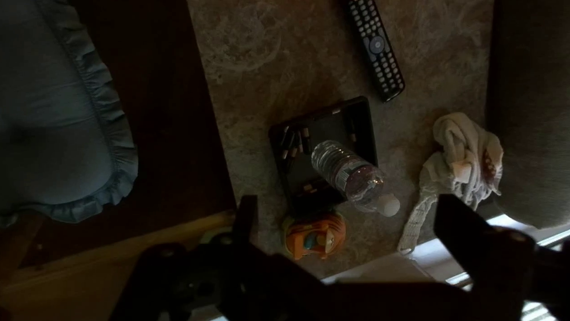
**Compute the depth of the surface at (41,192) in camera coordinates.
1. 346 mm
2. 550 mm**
2.

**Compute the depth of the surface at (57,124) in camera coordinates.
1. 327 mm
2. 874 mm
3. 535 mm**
3.

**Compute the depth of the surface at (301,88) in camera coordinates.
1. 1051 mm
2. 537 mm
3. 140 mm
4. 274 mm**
2.

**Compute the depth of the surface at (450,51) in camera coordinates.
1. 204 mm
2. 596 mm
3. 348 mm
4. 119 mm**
2.

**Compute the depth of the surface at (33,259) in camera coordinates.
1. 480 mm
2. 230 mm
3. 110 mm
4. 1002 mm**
4.

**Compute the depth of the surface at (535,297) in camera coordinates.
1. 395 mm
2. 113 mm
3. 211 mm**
2.

